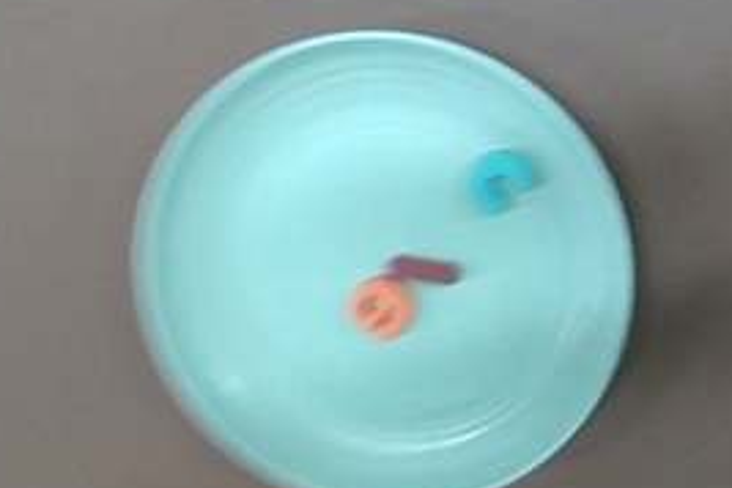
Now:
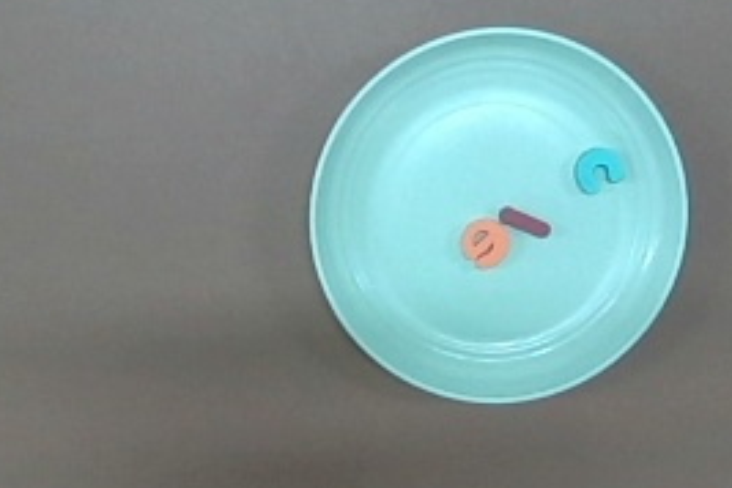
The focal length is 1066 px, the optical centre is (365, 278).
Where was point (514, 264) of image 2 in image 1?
[428, 324]
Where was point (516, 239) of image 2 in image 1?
[422, 293]
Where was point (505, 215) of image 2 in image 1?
[400, 265]
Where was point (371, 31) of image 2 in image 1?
[170, 81]
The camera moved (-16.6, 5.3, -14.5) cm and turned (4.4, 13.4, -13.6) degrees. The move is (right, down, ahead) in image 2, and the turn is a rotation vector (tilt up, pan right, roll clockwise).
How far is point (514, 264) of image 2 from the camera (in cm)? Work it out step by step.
Match in image 1: (428, 324)
Lens distortion: small
With the camera's turn undone = (428, 324) rotated by (-4.4, -13.4, 13.6) degrees = (156, 391)
Parallax in x = 156 - 514 = -358 px
Pixels from centre = 156 - 365 = -209 px
Depth = (focal length * move right - pixels from centre * move ahead) / parallax = (1066 * (-16.6) - (-209) * (-14.5)) / (-358) = (-17695.6 - 3030.5) / (-358) = -20726.1 / (-358) = 57.9 cm
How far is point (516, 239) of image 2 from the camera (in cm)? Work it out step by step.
Match in image 1: (422, 293)
Lens distortion: small
With the camera's turn undone = (422, 293) rotated by (-4.4, -13.4, 13.6) degrees = (157, 359)
Parallax in x = 157 - 516 = -359 px
Pixels from centre = 157 - 365 = -208 px
Depth = (focal length * move right - pixels from centre * move ahead) / parallax = (1066 * (-16.6) - (-208) * (-14.5)) / (-359) = (-17695.6 - 3016) / (-359) = -20711.6 / (-359) = 57.7 cm
